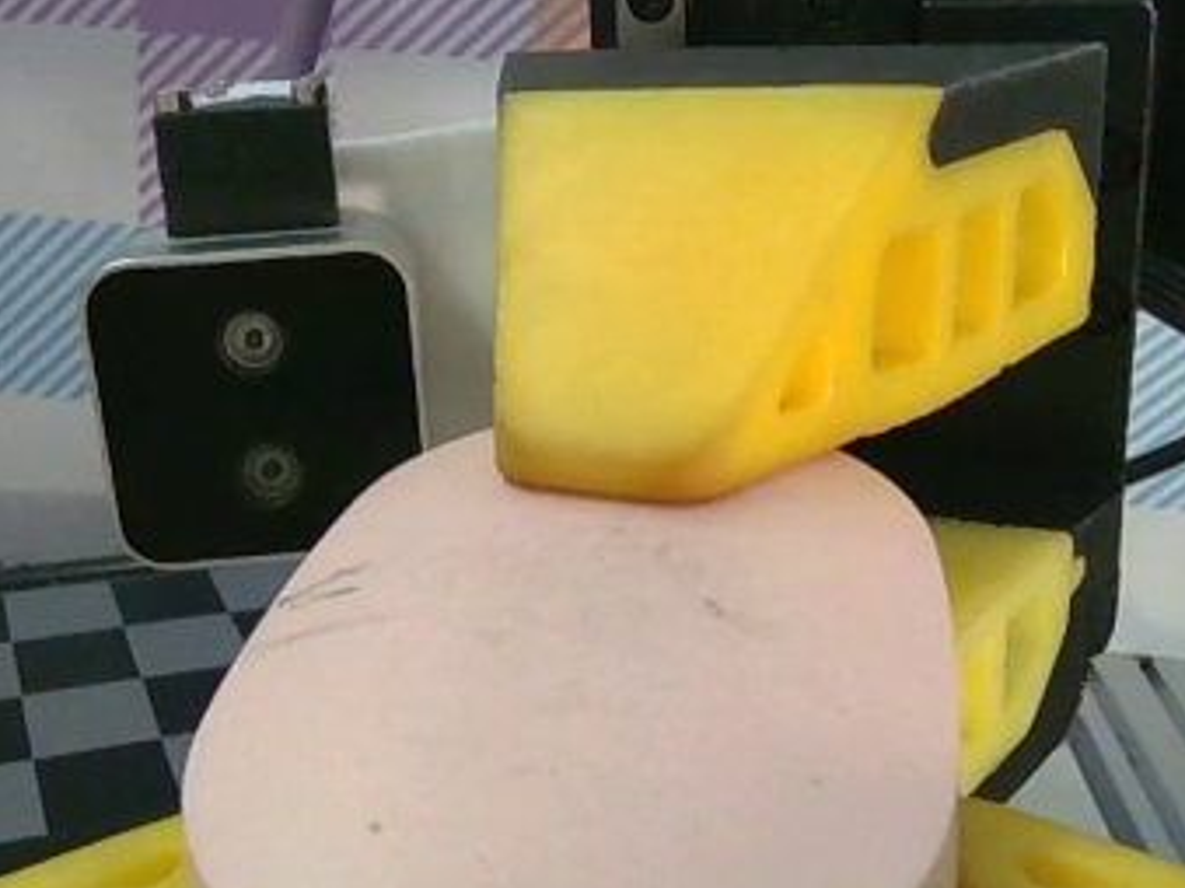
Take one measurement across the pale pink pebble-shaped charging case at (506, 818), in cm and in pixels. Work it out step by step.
True size ≈ 3.6 cm
Endpoints: (187, 818), (952, 818)
Size in pixels = 952 - 187 = 765 px
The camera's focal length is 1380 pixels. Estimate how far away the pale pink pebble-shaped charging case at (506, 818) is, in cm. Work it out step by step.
Depth = focal length × true size / size in pixels = 1380 × 3.6 / 765 = 6.5 cm
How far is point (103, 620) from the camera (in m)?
0.521
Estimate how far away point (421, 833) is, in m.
0.062
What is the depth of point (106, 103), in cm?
61.6
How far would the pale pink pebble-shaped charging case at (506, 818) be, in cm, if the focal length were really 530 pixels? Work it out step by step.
Depth = focal length × true size / size in pixels = 530 × 3.6 / 765 = 2.5 cm
